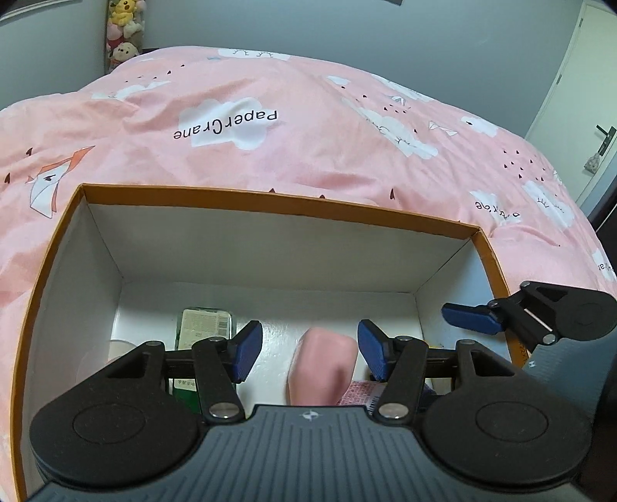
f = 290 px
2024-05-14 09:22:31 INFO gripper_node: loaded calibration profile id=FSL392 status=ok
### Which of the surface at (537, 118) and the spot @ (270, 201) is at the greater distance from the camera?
the surface at (537, 118)

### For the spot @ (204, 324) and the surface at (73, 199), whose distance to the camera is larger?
the spot @ (204, 324)

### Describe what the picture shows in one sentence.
A black and grey gripper with blue fingertips is over an open white box holding a few small items, including a pink one, with pink printed bedding behind it.

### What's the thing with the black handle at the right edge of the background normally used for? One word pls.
Entry

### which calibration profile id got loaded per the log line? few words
Profile id FSL392

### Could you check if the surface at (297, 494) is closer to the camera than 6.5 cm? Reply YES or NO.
YES

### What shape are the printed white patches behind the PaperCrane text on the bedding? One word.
Cloud

